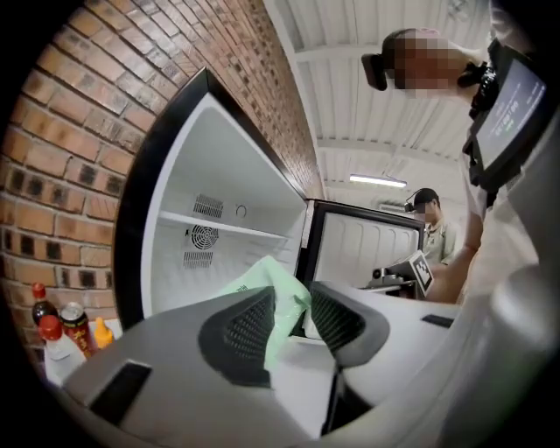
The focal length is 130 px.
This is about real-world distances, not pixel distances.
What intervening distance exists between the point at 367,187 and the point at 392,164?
1013 millimetres

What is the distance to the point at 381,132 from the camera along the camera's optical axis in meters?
1.595

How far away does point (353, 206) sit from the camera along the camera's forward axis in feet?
1.285

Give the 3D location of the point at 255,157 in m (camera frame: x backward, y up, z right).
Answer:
(-0.182, 0.093, -0.049)

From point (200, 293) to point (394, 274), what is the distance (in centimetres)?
47.0

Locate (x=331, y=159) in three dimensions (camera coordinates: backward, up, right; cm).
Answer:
(-266.5, 130.8, 90.9)

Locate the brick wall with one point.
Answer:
[52, 176]

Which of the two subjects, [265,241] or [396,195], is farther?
[396,195]

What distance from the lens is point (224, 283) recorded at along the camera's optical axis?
38.8 cm

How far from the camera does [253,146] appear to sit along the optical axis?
160mm

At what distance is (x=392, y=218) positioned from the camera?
0.365 metres

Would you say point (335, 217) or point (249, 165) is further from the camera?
point (335, 217)

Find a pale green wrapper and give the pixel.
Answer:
(262, 283)

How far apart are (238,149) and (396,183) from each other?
114.03 inches

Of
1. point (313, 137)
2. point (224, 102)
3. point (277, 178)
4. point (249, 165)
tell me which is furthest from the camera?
point (313, 137)

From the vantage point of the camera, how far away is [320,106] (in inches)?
59.95

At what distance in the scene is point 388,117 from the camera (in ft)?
4.290

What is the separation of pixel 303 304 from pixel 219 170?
24.8 cm

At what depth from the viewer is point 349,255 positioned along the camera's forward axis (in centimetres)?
36.9
